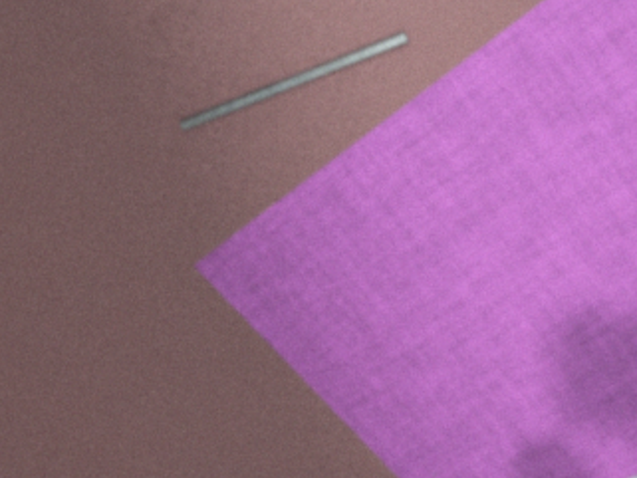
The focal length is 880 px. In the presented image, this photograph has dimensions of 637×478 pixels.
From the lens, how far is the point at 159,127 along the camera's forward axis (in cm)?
26.4

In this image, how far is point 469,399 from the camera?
0.29 meters

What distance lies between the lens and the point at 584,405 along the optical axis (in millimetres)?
283

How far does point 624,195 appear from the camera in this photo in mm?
252

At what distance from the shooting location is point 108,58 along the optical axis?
25.8cm

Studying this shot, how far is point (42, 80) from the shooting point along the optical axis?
10.38 inches

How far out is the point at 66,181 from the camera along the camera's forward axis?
0.904ft

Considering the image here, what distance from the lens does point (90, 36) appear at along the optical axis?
0.26m
